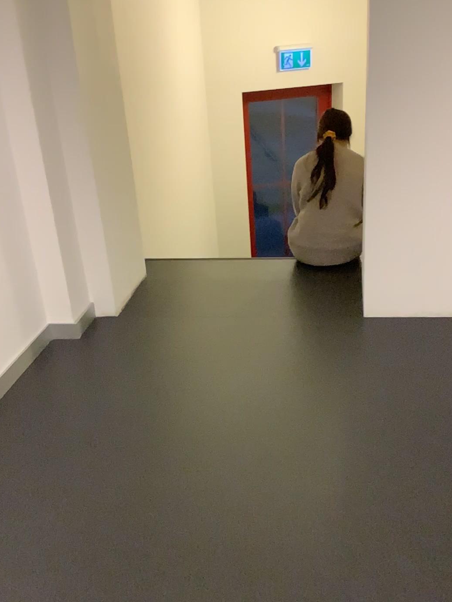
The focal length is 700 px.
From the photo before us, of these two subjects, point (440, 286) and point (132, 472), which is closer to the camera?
point (132, 472)

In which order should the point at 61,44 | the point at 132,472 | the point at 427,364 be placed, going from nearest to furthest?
1. the point at 132,472
2. the point at 427,364
3. the point at 61,44

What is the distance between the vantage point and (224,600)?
5.75 ft

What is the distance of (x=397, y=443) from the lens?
2.33 metres

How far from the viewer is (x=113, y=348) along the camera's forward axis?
314 centimetres

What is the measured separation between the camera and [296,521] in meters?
2.01

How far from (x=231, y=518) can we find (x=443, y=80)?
193cm

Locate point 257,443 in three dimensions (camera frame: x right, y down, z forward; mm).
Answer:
(108, 493, 2394)

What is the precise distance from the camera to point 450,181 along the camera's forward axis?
118 inches

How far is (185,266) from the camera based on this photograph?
13.6ft

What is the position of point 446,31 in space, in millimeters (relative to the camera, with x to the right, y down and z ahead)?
(870, -1062, 2759)

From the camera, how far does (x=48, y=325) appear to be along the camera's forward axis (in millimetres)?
3244

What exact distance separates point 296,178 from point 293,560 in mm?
2481

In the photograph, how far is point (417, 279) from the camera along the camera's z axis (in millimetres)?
3181

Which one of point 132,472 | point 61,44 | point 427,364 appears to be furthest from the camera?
point 61,44

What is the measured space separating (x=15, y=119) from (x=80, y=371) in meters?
1.07

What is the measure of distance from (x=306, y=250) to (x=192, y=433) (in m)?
1.73

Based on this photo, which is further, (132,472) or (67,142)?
(67,142)

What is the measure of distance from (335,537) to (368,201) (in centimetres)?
162

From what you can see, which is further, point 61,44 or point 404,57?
point 61,44

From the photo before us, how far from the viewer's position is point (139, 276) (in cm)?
389

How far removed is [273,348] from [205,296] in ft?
2.43

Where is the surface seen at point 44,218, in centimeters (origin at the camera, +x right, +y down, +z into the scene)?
(-79, -36, 305)
